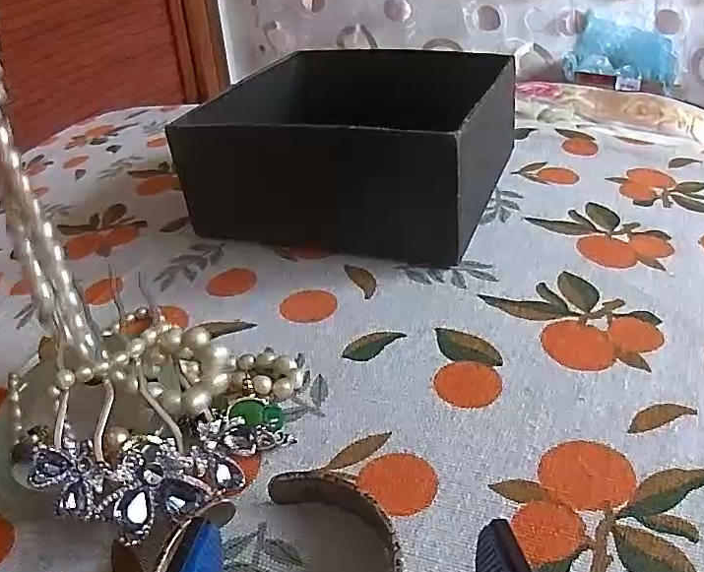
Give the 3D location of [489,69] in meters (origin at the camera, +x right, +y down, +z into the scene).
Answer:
(0.070, -0.114, 0.297)

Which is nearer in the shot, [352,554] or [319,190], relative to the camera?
[352,554]

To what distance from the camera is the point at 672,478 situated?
0.145m

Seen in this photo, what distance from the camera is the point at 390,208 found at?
230mm

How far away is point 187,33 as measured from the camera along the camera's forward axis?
4.408 feet

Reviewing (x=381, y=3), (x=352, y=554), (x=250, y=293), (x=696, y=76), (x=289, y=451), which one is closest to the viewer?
(x=352, y=554)

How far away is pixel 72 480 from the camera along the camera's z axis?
0.486ft

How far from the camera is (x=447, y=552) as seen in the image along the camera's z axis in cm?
13.6

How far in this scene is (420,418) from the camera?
0.174 meters

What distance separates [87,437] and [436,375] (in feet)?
0.355

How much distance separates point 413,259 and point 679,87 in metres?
1.994

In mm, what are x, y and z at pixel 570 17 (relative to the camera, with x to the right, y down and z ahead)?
(728, -939, 1833)

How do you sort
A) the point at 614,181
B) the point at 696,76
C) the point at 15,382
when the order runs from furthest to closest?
the point at 696,76, the point at 614,181, the point at 15,382

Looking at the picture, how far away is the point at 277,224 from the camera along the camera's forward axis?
25.7 cm

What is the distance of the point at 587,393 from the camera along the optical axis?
17.5cm

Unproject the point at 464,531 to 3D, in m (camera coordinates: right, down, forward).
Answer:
(0.028, 0.060, 0.141)

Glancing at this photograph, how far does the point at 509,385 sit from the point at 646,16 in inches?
80.46

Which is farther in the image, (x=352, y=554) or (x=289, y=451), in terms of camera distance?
(x=289, y=451)

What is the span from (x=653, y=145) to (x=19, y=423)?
0.351 m

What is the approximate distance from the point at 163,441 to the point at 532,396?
109mm

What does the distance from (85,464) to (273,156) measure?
0.138 meters

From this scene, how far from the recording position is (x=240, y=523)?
150mm

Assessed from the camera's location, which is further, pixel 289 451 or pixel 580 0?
pixel 580 0
